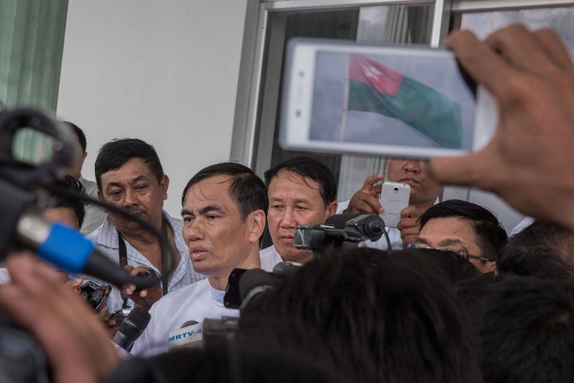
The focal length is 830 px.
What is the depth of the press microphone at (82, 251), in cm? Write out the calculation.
Edge pixels: (23, 215), (148, 286)
Physical size parallel to the image plane ≈ 11.4 cm
Size in the image = √((148 − 23)² + (286 − 215)²) = 144 px
Depth = focal length × physical size / size in the image = 830 × 11.4 / 144 = 65.7 cm
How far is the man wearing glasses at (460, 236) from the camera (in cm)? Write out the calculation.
Edge pixels: (421, 215), (503, 247)
Physical size parallel to the image plane ≈ 35.3 cm
Size in the image = √((503 − 421)² + (247 − 215)²) = 88 px
Depth = focal length × physical size / size in the image = 830 × 35.3 / 88 = 332.9 cm
